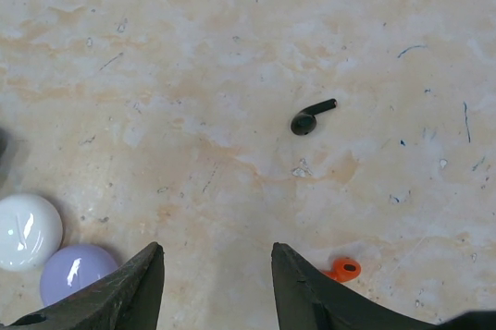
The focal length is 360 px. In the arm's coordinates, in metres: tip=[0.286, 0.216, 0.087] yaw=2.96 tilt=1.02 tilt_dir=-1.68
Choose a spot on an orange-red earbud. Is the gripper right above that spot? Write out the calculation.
Orange-red earbud: pixel (345, 271)
Going straight down, the gripper lands at: (236, 251)
Gap right in the picture ~ 0.062 m
Gap up in the picture ~ -0.011 m
Picture right, in the arm's axes = (cos(yaw), sin(yaw)) = (cos(2.96), sin(2.96)) = (-0.984, 0.181)
Picture up, in the arm's axes = (-sin(yaw), cos(yaw)) = (-0.181, -0.984)
Move = gap right * picture right + gap up * picture up = 0.062 * (-0.984, 0.181) + (-0.011) * (-0.181, -0.984) = (-0.059, 0.022) m
Goal = tip + move = (0.286, 0.216) + (-0.059, 0.022) = (0.227, 0.238) m
Distance to move = sqrt((-0.059)**2 + 0.022**2) = 0.063 m
Lined up (within 0.02 m)? 0.063 >= 0.02, so no
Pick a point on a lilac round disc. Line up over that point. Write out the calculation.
Lilac round disc: pixel (76, 266)
Going straight down, the gripper lands at: (236, 251)
Gap right in the picture ~ -0.092 m
Gap up in the picture ~ -0.010 m
Picture right, in the arm's axes = (cos(yaw), sin(yaw)) = (cos(2.96), sin(2.96)) = (-0.984, 0.181)
Picture up, in the arm's axes = (-sin(yaw), cos(yaw)) = (-0.181, -0.984)
Move = gap right * picture right + gap up * picture up = -0.092 * (-0.984, 0.181) + (-0.010) * (-0.181, -0.984) = (0.092, -0.007) m
Goal = tip + move = (0.286, 0.216) + (0.092, -0.007) = (0.378, 0.209) m
Distance to move = sqrt(0.092**2 + (-0.007)**2) = 0.092 m
Lined up to begin with (within 0.02 m)? 0.092 >= 0.02, so no
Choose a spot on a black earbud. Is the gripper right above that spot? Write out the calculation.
Black earbud: pixel (304, 123)
Going straight down, the gripper lands at: (236, 251)
Gap right in the picture ~ 0.042 m
Gap up in the picture ~ 0.074 m
Picture right, in the arm's axes = (cos(yaw), sin(yaw)) = (cos(2.96), sin(2.96)) = (-0.984, 0.181)
Picture up, in the arm's axes = (-sin(yaw), cos(yaw)) = (-0.181, -0.984)
Move = gap right * picture right + gap up * picture up = 0.042 * (-0.984, 0.181) + 0.074 * (-0.181, -0.984) = (-0.055, -0.065) m
Goal = tip + move = (0.286, 0.216) + (-0.055, -0.065) = (0.231, 0.151) m
Distance to move = sqrt((-0.055)**2 + (-0.065)**2) = 0.085 m
Lined up (within 0.02 m)? 0.085 >= 0.02, so no
